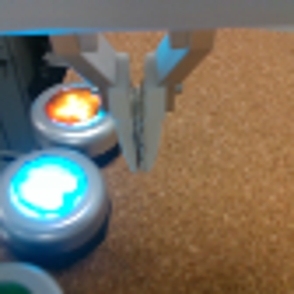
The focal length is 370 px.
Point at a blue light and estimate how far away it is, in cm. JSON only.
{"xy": [47, 187], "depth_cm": 21.6}
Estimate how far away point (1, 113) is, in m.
1.624
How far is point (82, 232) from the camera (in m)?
0.214
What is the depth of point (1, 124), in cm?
166.4
